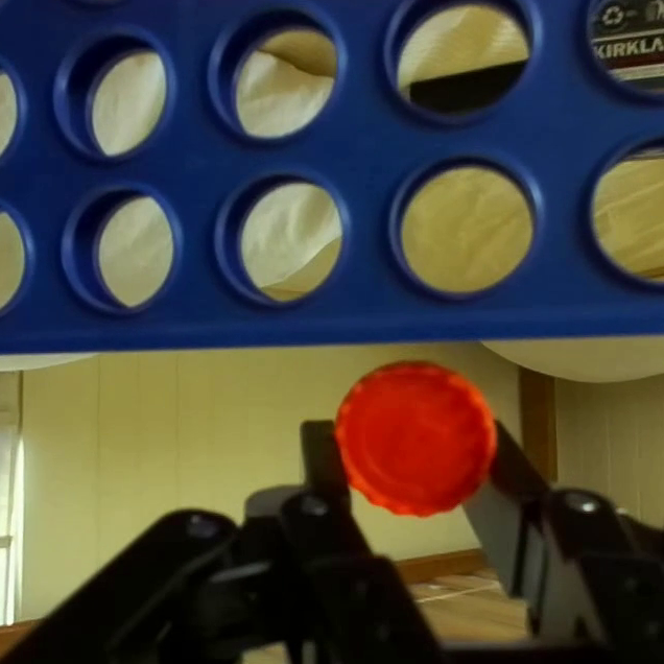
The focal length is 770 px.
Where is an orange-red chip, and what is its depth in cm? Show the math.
Pixel: (416, 430)
Edges: (395, 363), (439, 512)
Apparent size = sqrt((439 - 395)^2 + (512 - 363)^2) = 155 px
Actual size ≈ 3.0 cm
Distance from the camera = focal length * actual size / apparent size = 770 * 3.0 / 155 = 14.9 cm
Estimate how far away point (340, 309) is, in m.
0.146
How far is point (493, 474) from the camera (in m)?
0.147
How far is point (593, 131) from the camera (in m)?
0.131
